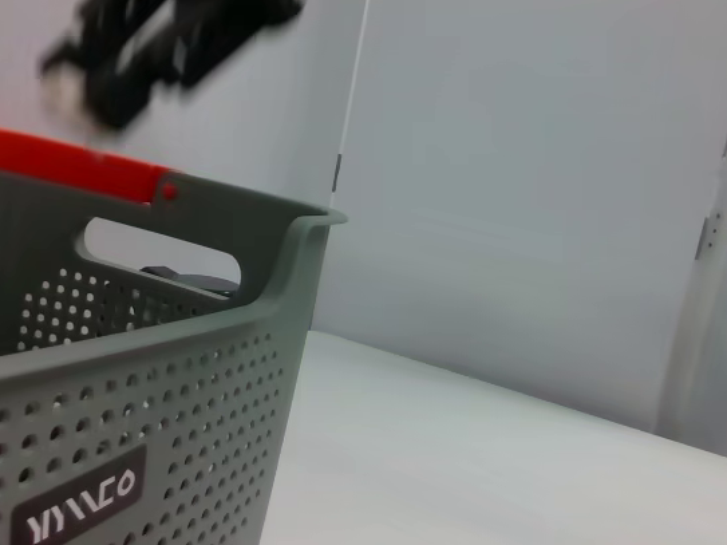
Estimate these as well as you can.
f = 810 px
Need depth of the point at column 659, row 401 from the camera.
~83.2 centimetres
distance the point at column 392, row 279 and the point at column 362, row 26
~28.0 centimetres
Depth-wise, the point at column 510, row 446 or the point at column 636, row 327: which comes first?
The point at column 510, row 446
